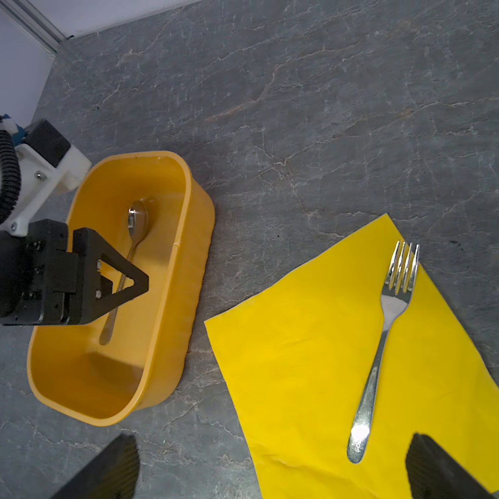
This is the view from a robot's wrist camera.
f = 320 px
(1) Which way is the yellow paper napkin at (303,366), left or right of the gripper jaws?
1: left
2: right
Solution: 2: right
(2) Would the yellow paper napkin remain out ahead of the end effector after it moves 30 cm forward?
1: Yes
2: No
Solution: 2: No
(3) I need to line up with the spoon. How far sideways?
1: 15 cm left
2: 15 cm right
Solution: 1: 15 cm left
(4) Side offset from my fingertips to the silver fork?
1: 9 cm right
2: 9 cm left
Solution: 1: 9 cm right
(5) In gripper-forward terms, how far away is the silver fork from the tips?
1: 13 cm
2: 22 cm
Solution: 1: 13 cm
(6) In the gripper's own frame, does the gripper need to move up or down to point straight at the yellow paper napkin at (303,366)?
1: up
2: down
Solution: 2: down
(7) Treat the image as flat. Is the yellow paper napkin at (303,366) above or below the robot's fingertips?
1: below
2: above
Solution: 2: above
